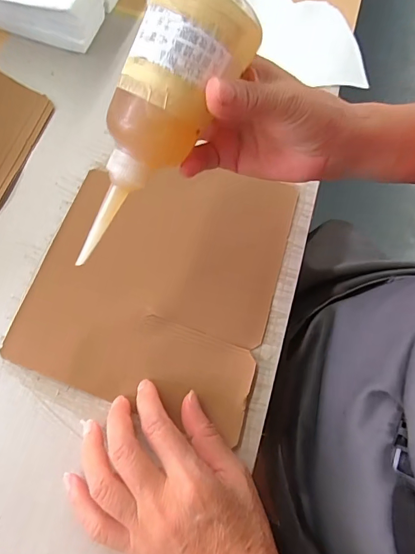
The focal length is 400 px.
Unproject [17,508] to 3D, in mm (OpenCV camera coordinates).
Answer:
(-132, 159, 257)

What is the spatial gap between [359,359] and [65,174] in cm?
29.9

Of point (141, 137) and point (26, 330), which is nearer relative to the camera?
point (141, 137)

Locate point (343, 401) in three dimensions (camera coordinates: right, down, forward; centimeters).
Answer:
(9.8, 9.4, 32.1)

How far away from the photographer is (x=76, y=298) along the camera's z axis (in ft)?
1.006

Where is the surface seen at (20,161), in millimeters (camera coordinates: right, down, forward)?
(-181, -110, 352)

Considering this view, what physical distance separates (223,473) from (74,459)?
106 millimetres

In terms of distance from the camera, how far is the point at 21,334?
29.7cm

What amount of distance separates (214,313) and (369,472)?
6.07 inches

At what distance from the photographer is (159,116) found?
217 millimetres

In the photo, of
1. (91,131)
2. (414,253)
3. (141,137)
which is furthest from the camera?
(414,253)

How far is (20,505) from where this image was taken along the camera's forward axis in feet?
0.847

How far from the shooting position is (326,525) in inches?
13.50

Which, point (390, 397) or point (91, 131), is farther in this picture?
point (91, 131)

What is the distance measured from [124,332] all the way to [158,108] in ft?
0.575

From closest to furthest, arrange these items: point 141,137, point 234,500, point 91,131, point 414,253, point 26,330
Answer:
point 141,137 → point 234,500 → point 26,330 → point 91,131 → point 414,253

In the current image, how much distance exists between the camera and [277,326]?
34.6 cm

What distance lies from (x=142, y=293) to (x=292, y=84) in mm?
186

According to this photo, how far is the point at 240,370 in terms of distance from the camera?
0.322 metres

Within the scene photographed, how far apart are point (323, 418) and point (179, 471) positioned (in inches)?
5.75

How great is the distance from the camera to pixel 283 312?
1.151 feet

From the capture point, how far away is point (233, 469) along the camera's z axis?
27.4 centimetres

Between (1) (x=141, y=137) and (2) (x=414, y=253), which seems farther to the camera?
(2) (x=414, y=253)
